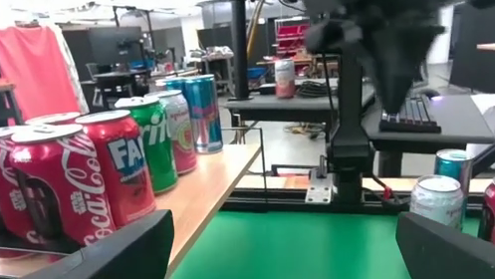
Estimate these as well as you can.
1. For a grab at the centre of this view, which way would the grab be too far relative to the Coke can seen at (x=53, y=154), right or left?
Right
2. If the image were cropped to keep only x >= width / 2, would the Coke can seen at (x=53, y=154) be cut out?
Yes
